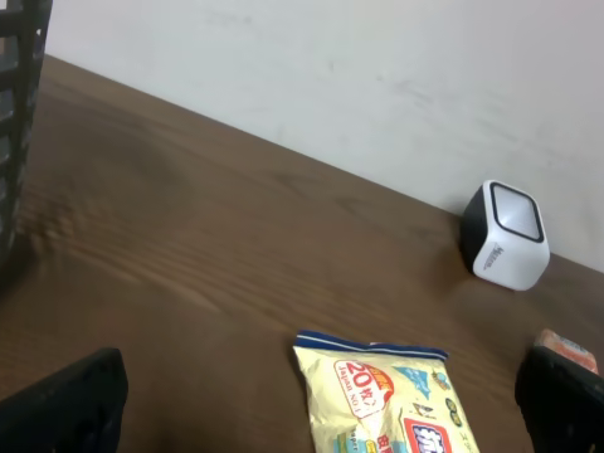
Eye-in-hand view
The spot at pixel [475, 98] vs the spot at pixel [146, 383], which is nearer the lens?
the spot at pixel [146, 383]
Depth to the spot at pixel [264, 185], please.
49.5 centimetres
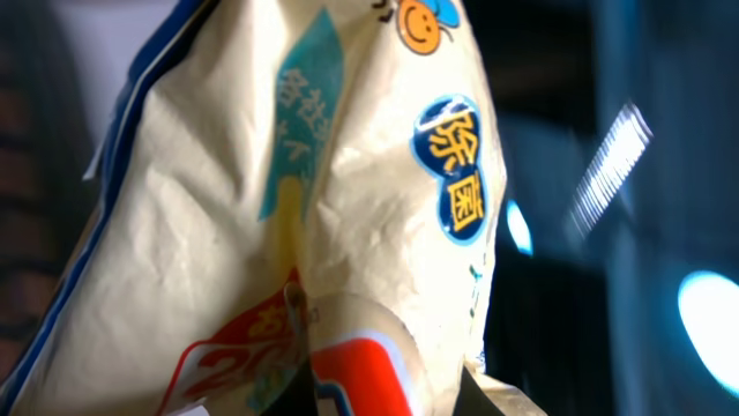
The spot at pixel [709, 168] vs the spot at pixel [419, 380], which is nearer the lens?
the spot at pixel [419, 380]
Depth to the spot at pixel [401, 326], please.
6.3 centimetres
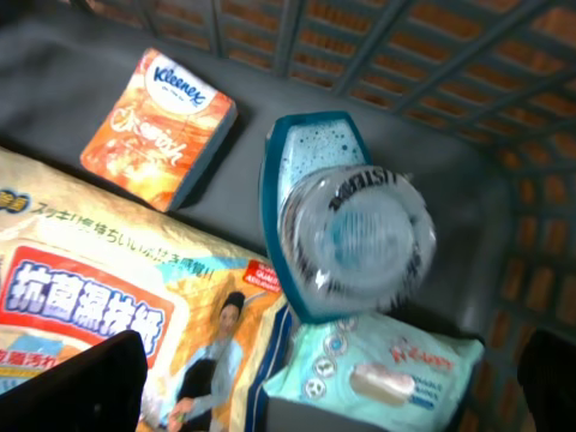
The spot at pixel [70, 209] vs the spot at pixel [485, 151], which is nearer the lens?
the spot at pixel [70, 209]
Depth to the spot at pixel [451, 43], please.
14.4 centimetres
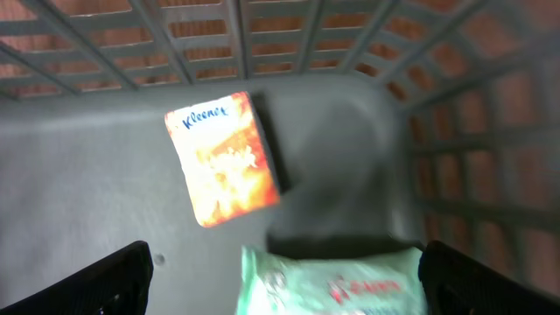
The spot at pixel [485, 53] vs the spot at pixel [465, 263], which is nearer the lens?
the spot at pixel [465, 263]
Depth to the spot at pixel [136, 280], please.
8.9 centimetres
